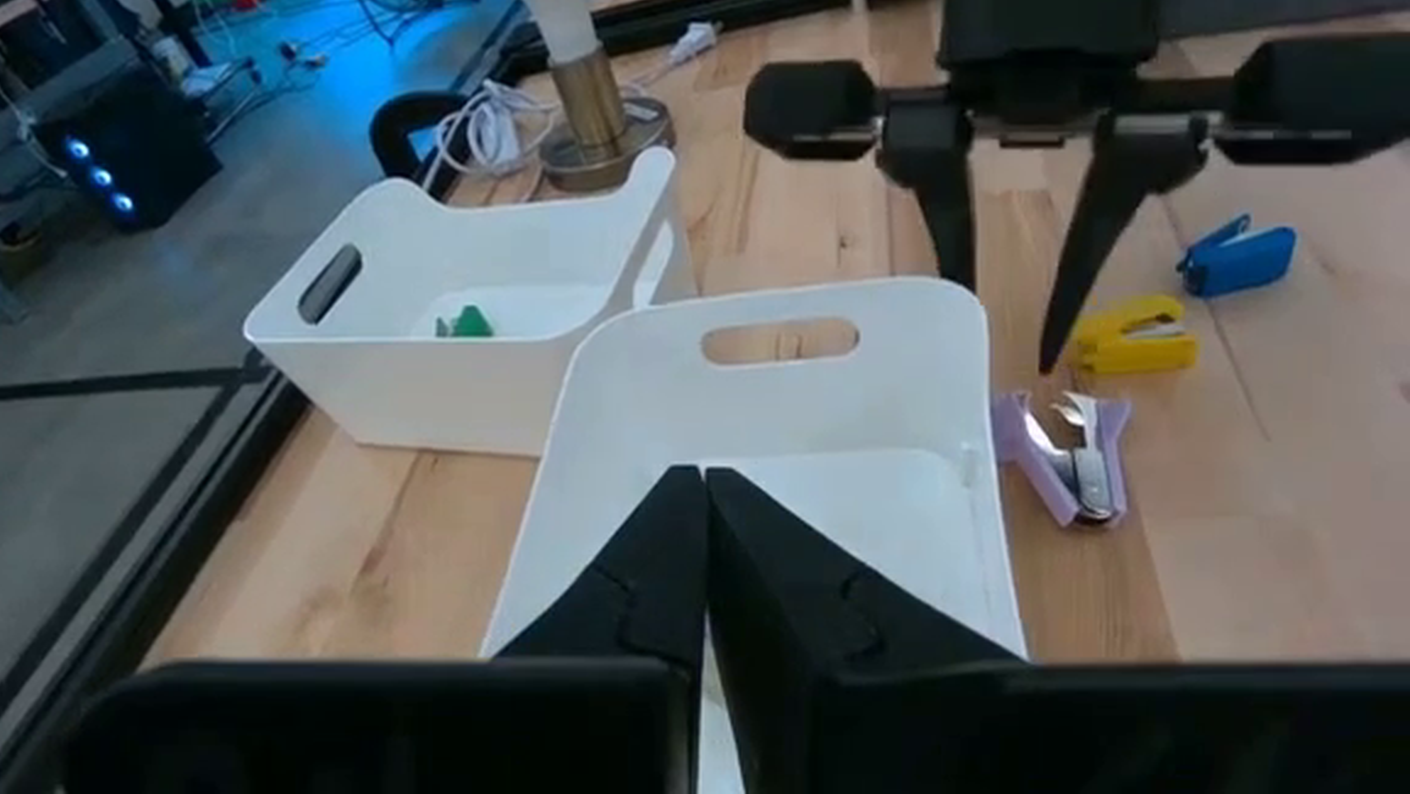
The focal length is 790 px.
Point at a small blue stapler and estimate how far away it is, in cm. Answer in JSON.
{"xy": [1240, 257], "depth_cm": 31.0}
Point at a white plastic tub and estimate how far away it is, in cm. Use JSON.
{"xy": [555, 265], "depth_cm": 45.0}
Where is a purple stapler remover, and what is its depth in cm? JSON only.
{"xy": [1076, 475], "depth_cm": 26.7}
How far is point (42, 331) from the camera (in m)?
2.72
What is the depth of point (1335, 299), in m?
0.30
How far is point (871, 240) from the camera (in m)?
0.41
